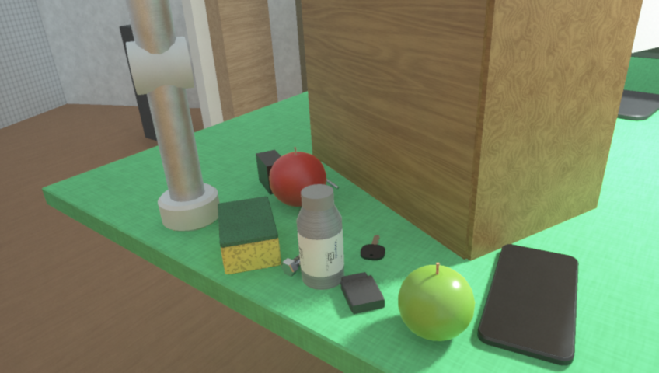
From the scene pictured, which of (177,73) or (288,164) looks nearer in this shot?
(177,73)

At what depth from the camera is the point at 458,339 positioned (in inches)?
15.40

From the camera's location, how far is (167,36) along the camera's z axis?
0.489 m

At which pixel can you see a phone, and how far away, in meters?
[532,305], 0.411 meters

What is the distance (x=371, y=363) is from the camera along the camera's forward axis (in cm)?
37.4

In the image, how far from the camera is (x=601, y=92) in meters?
0.490

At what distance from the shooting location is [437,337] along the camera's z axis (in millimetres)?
370

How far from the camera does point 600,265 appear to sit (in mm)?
470

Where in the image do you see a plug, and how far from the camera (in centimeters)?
[361, 293], 43.4 centimeters

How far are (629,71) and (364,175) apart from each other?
2.911 feet

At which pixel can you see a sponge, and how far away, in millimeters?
(248, 235), 479 millimeters

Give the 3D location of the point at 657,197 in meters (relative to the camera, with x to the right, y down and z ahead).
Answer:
(0.406, 0.014, 0.585)

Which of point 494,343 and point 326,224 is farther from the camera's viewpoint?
point 326,224

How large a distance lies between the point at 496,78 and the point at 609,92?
0.567ft

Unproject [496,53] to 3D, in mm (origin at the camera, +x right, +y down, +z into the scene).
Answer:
(140, -112, 399)

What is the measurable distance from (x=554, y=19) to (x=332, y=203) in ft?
0.837

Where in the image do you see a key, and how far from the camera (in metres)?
[373,250], 0.508 metres

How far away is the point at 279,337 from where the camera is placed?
4.678ft

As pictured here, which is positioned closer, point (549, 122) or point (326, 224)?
point (326, 224)

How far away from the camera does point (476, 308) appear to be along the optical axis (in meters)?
0.424

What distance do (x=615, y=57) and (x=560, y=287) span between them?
0.791 ft
